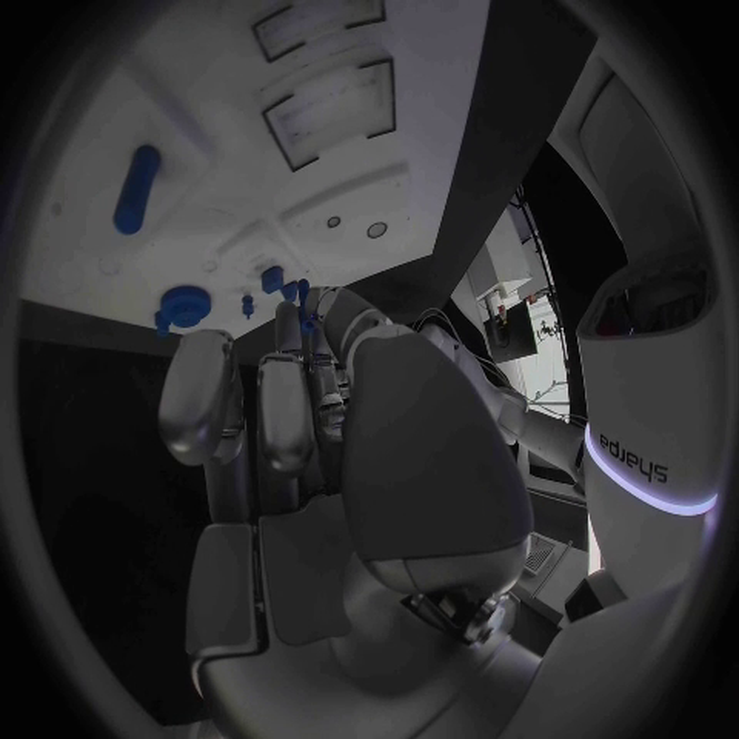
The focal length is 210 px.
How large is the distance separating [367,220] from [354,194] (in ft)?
0.12

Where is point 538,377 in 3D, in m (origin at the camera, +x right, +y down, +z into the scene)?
(2.966, 0.130, 2.815)

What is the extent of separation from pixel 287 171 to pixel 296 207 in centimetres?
3.2

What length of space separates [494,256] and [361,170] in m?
1.68

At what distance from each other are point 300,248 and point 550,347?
12.726ft

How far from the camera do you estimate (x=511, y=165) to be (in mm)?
144

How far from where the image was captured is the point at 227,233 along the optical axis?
0.14 metres

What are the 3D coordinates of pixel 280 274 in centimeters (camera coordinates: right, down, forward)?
(-9.0, -8.1, 20.6)

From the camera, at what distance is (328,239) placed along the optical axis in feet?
0.63

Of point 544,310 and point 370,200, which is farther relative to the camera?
point 544,310

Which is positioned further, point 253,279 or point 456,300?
point 456,300

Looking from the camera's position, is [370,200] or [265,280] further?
[265,280]

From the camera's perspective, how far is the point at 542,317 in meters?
2.60

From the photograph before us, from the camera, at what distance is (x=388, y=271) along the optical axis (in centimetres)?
31.0

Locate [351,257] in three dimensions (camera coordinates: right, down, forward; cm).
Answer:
(-1.5, -10.8, 24.0)

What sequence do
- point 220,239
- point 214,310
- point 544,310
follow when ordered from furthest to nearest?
point 544,310, point 214,310, point 220,239

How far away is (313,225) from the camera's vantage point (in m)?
0.17

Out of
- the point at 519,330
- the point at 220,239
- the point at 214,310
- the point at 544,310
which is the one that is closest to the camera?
the point at 220,239

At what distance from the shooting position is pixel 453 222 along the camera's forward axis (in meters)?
0.23

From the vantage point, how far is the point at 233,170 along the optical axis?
9.6cm

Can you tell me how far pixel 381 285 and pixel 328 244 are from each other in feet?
0.54

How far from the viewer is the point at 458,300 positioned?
1502mm

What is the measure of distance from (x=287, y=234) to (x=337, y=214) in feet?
0.16
